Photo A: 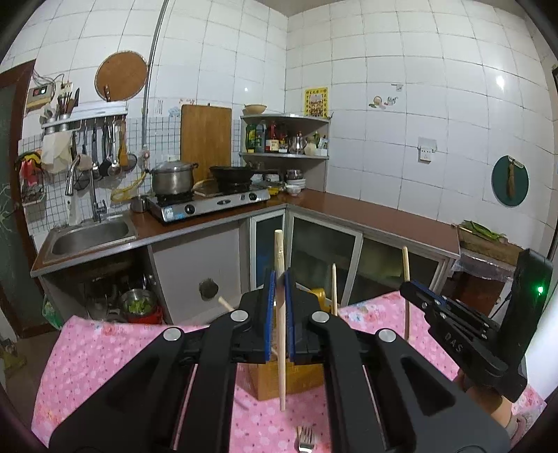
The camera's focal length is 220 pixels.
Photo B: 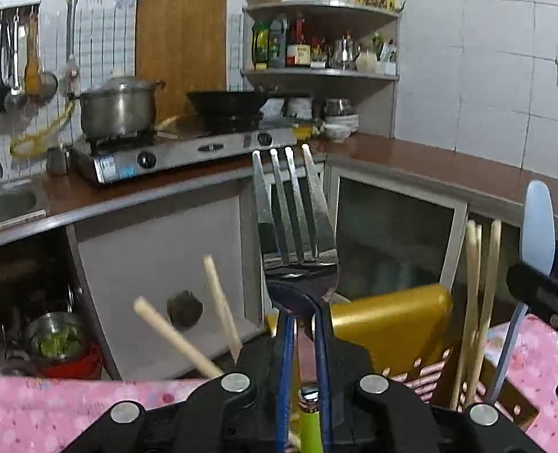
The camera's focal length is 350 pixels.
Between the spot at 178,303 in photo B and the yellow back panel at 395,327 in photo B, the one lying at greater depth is the spot at 178,303 in photo B.
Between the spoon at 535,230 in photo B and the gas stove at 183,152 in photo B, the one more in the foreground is the spoon.
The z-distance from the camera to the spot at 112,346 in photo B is 944 mm.
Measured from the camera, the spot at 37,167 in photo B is 1070 mm away.
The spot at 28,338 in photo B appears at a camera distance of 875 mm.
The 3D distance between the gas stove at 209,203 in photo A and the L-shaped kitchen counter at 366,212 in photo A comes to 965 mm.
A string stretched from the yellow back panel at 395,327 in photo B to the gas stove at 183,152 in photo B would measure 902 mm.
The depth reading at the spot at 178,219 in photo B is 1017 mm.
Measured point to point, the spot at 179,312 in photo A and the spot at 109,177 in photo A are 918 mm apart.
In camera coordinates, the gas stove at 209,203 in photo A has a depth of 1086 mm.
